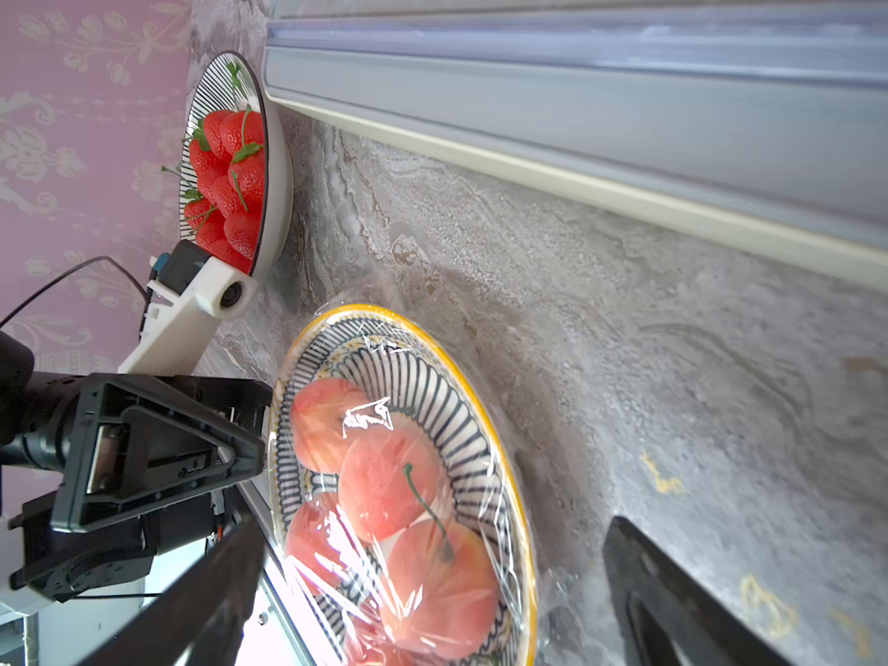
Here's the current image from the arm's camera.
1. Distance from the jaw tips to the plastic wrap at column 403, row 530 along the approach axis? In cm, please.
Close to 5 cm.
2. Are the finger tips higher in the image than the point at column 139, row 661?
Yes.
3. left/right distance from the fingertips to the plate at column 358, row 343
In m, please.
0.04 m left to line up with the plate at column 358, row 343.
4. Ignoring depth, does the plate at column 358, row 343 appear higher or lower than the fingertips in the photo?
The plate at column 358, row 343 is higher in the photo.
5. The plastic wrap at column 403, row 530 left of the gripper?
yes
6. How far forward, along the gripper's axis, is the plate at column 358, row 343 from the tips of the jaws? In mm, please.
131 mm or so.
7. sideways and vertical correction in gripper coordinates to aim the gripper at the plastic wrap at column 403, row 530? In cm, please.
The alignment correction needed for the plastic wrap at column 403, row 530 in the gripper's own frame is 1 cm left and 6 cm down.
